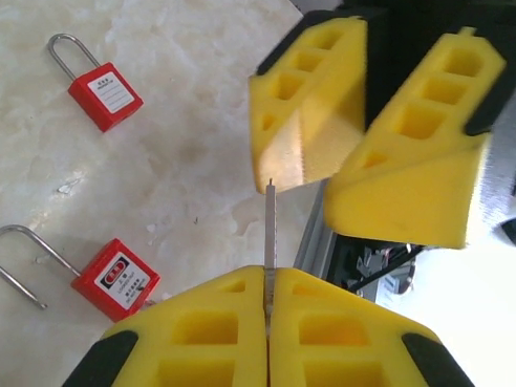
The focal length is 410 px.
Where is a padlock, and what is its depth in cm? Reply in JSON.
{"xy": [101, 90], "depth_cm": 33.0}
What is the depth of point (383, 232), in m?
0.100
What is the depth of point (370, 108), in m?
0.152
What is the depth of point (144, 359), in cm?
5.8
